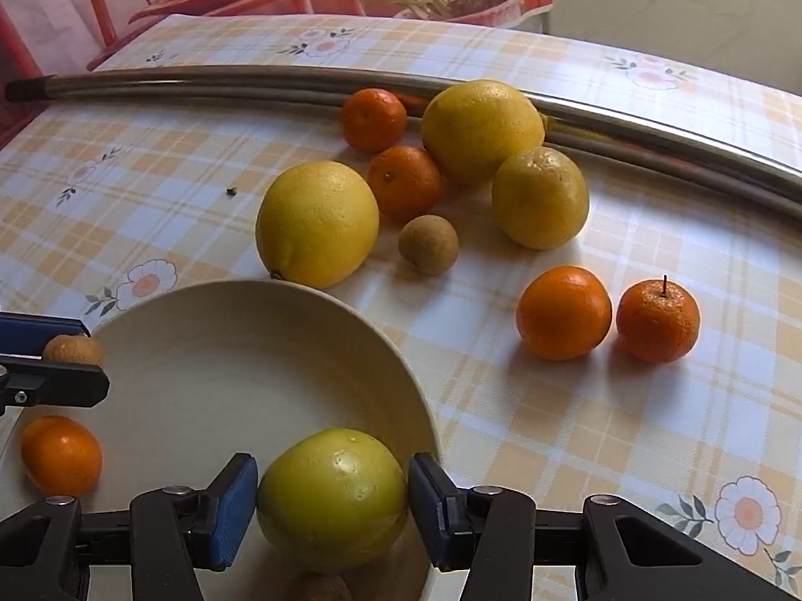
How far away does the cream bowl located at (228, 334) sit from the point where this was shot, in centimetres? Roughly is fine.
Close to 24 centimetres.
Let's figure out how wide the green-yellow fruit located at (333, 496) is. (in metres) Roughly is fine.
That'd be about 0.04 metres.
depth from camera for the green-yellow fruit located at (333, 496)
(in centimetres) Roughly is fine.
That's 13 centimetres.
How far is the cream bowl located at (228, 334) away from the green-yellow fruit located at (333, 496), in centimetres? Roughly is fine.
Roughly 13 centimetres in a straight line.
